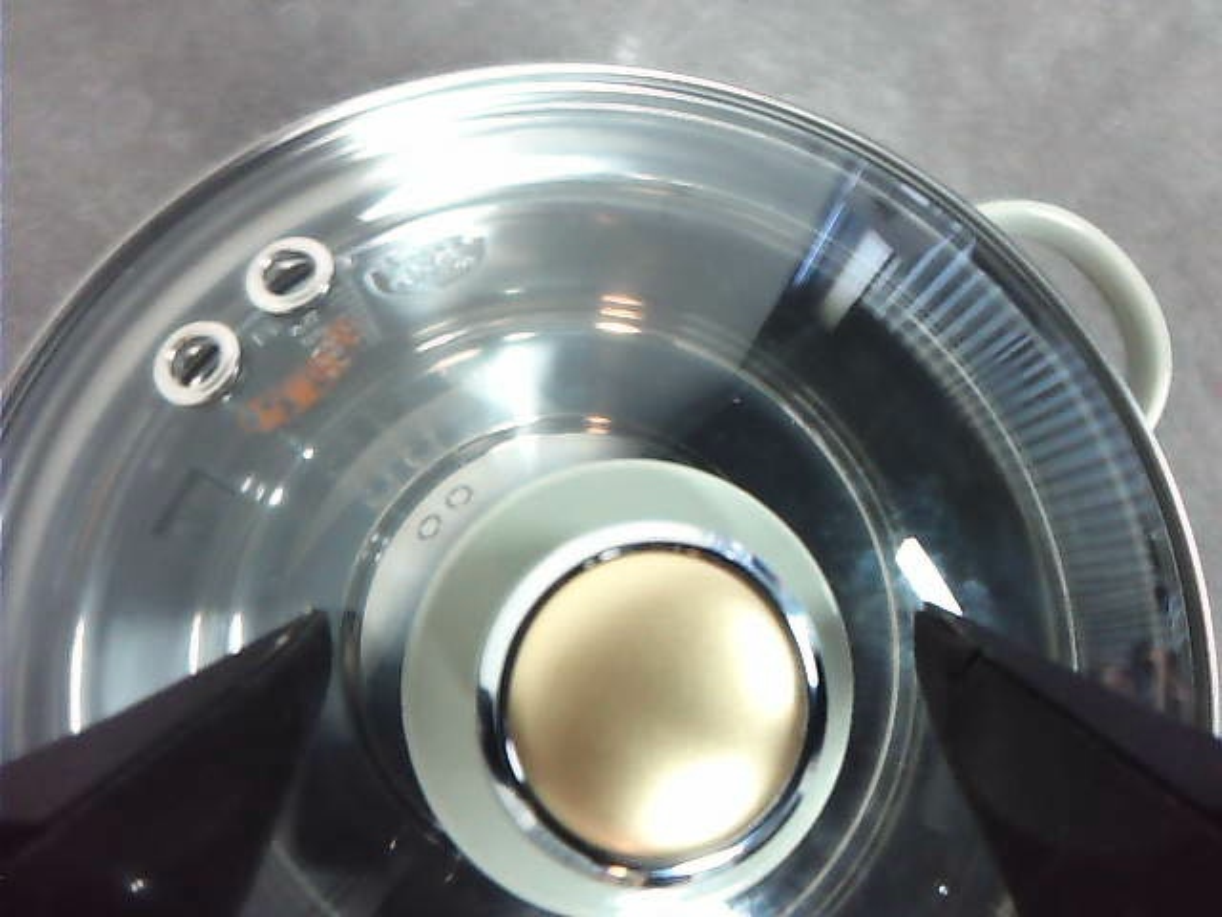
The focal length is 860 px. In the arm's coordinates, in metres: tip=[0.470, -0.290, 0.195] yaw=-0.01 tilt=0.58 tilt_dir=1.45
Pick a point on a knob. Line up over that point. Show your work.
Knob: at (650, 696)
Going straight down, the gripper lands at: (624, 634)
Error right in the picture ≈ 0.002 m
Error up in the picture ≈ -0.008 m
Picture right, in the arm's axes = (cos(yaw), sin(yaw)) = (cos(-0.01), sin(-0.01)) = (1.000, -0.010)
Picture up, in the arm's axes = (-sin(yaw), cos(yaw)) = (0.010, 1.000)
Move = error right * picture right + error up * picture up = 0.002 * (1.000, -0.010) + (-0.008) * (0.010, 1.000) = (0.002, -0.008) m
Goal = tip + move = (0.470, -0.290) + (0.002, -0.008) = (0.472, -0.298) m
Length of the move = sqrt(0.002^2 + (-0.008)^2) = 0.008 m
Lined up before moving (within 0.02 m)? 0.008 < 0.02, so yes
